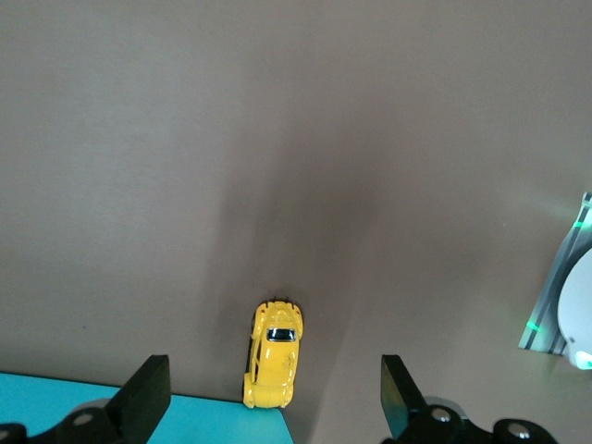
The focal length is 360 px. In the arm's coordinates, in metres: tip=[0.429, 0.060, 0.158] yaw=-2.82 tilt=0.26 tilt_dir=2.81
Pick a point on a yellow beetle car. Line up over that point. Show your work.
Yellow beetle car: pixel (278, 326)
Where the gripper would land: (249, 254)
Offset right in the picture ≈ 0.021 m
Offset up in the picture ≈ -0.058 m
Picture right, in the arm's axes = (cos(yaw), sin(yaw)) = (cos(-2.82), sin(-2.82)) = (-0.949, -0.316)
Picture up, in the arm's axes = (-sin(yaw), cos(yaw)) = (0.316, -0.949)
Move = offset right · picture right + offset up · picture up = 0.021 · (-0.949, -0.316) + (-0.058) · (0.316, -0.949) = (-0.038, 0.048) m
Goal = tip + move = (0.429, 0.060) + (-0.038, 0.048) = (0.391, 0.108) m
Distance to move = √((-0.038)² + 0.048²) = 0.061 m
Lined up already (within 0.02 m)? 0.061 ≥ 0.02, so no
